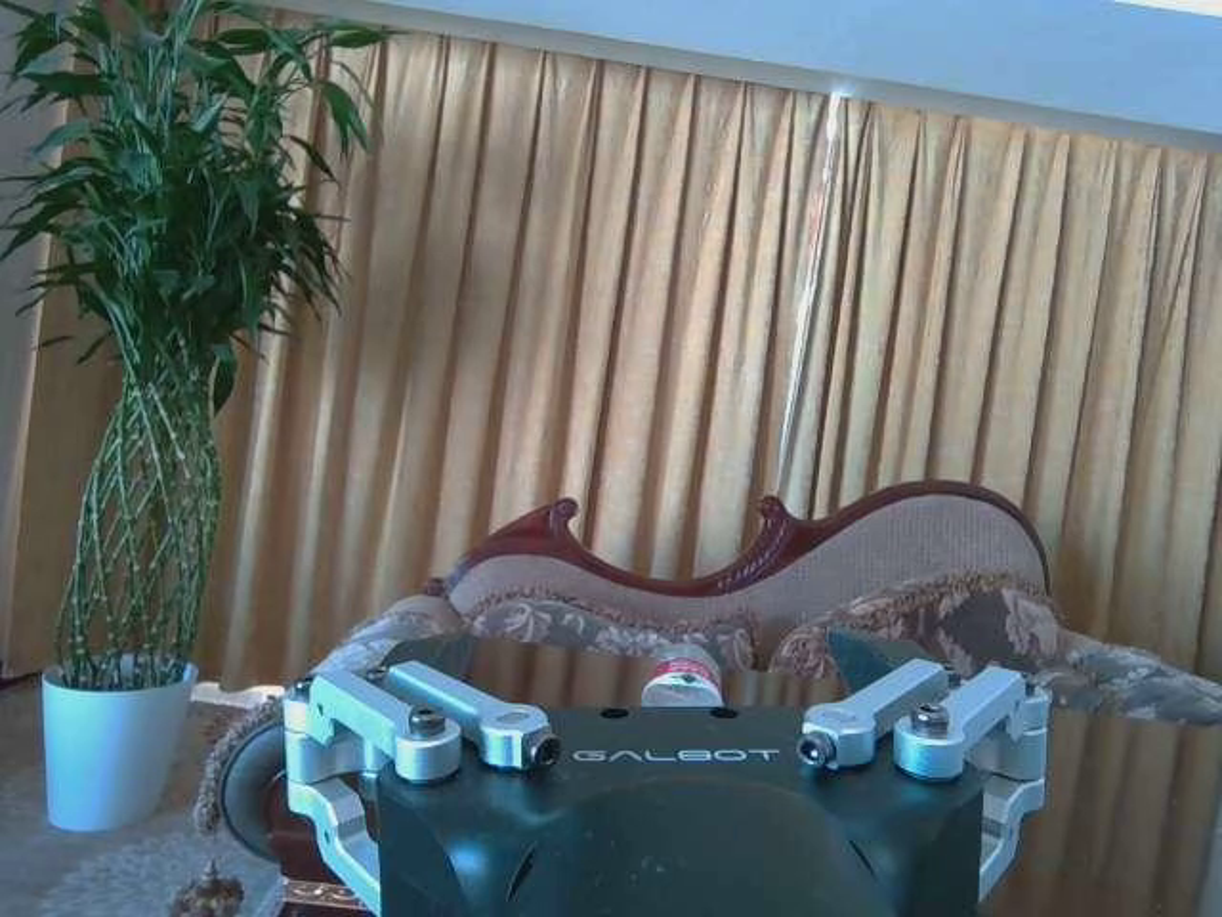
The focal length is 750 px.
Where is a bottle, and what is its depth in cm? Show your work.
Location: (684, 679)
Opposite edges: (652, 675), (718, 675)
Size in pixels = 718 - 652 = 66 px
Physical size ~ 5.7 cm
Distance = focal length * physical size / size in pixels = 750 * 5.7 / 66 = 64.8 cm
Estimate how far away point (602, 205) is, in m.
2.55
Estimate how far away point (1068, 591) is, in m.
2.63
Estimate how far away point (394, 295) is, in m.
2.52
